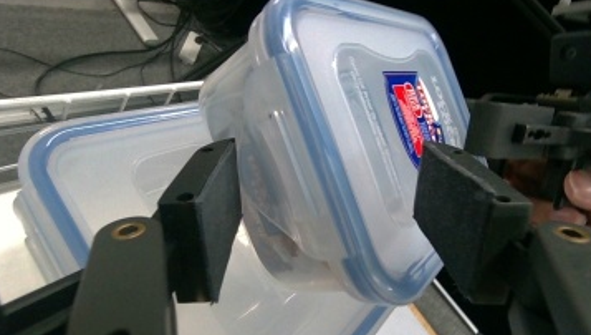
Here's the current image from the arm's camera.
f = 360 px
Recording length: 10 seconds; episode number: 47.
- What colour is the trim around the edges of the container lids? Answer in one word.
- Blue
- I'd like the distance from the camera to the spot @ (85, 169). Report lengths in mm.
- Approx. 117 mm
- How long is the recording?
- 10 seconds
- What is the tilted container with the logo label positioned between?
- It is between the two black gripper fingers.
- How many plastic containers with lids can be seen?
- There are two plastic containers with lids.
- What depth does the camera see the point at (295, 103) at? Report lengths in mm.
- Approx. 97 mm
